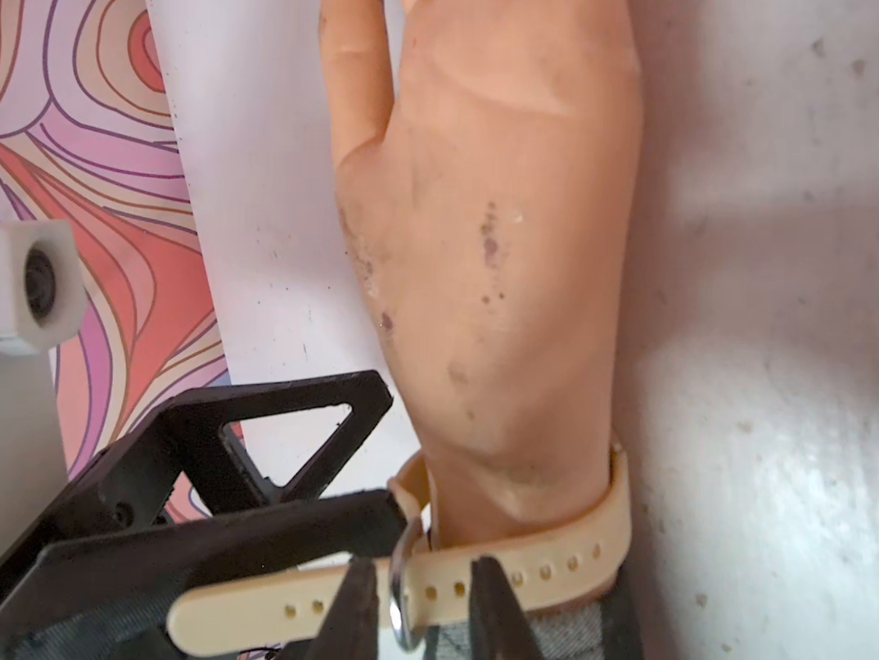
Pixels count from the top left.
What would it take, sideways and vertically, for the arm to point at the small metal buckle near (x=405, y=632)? Left: 0.006 metres, down: 0.020 metres
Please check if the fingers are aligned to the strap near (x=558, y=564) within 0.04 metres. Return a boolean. True
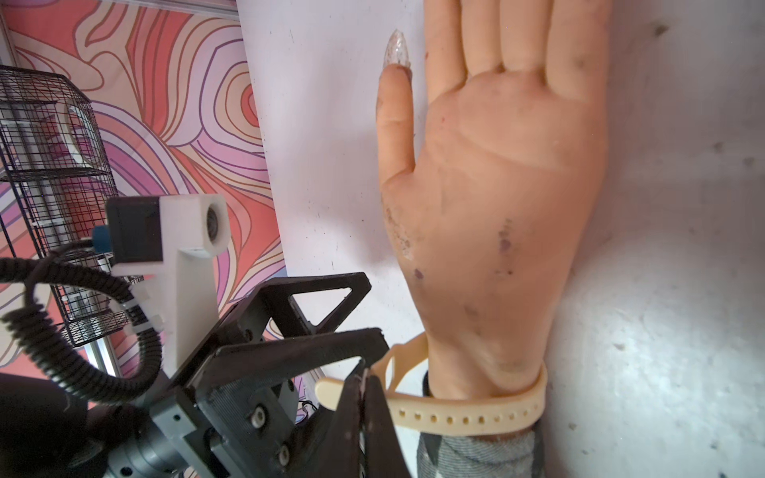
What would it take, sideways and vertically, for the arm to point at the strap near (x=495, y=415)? Right: 0.045 metres, down: 0.009 metres
